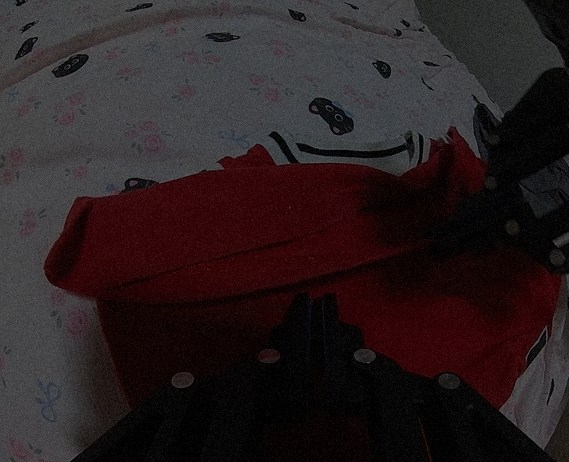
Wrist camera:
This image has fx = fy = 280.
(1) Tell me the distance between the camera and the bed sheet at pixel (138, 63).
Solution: Looks like 148 millimetres.
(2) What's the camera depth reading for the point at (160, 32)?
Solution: 171 millimetres, roughly.
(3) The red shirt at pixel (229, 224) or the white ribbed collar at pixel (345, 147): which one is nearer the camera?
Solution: The red shirt, I think.
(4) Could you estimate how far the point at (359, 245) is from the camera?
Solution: That's 127 millimetres.
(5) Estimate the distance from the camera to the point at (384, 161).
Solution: It's 175 millimetres away.
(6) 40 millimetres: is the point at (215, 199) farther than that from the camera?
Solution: yes
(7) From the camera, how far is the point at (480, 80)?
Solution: Somewhere near 979 millimetres.
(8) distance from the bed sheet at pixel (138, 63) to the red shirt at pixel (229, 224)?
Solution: Best guess: 149 millimetres.
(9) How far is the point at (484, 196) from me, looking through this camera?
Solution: Looks like 109 millimetres.
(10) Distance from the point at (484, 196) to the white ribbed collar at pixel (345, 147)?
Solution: 91 millimetres or so.
